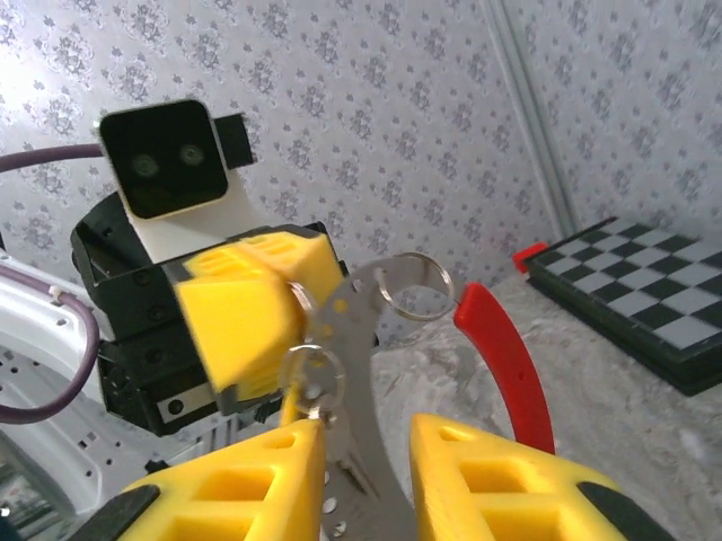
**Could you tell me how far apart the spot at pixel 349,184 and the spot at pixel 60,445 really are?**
535 mm

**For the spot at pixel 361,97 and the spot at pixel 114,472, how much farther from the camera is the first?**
313 mm

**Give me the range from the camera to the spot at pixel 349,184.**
755 mm

